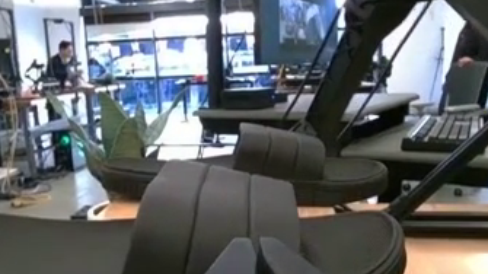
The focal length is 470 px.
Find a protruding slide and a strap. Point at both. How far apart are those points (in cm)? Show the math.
Protruding slide: pixel (280, 153), depth ≈ 39.4 cm
Strap: pixel (209, 204), depth ≈ 21.7 cm
Offset in the image plane ≈ 6.7 cm
Depth offset = 39.4 - 21.7 = 17.7 cm
Total distance = √(offset in the image plane² + depth offset²) = √(6.7² + 17.7²) = 18.9 cm
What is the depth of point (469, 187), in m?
0.899
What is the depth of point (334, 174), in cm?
40.6
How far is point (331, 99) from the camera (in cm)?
63.6
